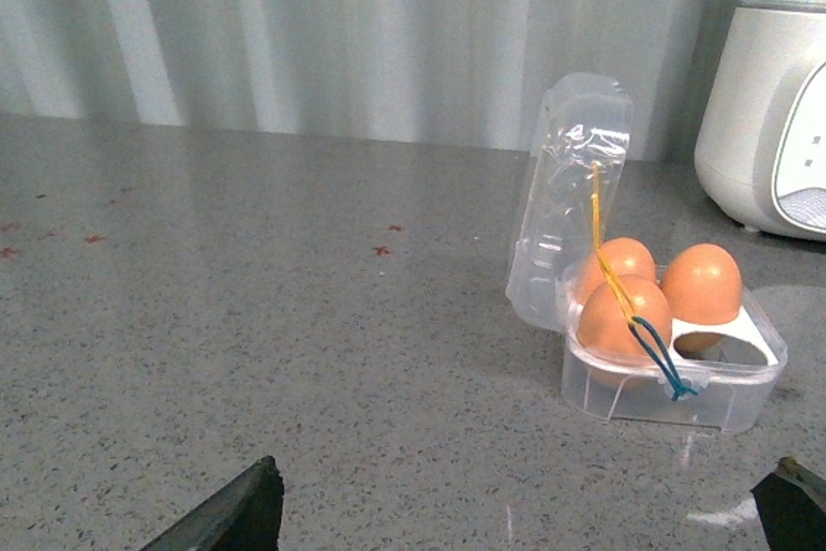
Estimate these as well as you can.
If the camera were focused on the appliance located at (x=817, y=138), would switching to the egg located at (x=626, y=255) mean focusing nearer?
Yes

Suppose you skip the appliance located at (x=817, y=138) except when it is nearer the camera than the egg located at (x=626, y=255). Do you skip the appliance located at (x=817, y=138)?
Yes

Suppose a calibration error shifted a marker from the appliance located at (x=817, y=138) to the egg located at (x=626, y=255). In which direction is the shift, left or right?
Left

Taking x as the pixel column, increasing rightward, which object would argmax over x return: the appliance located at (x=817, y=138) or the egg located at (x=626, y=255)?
The appliance

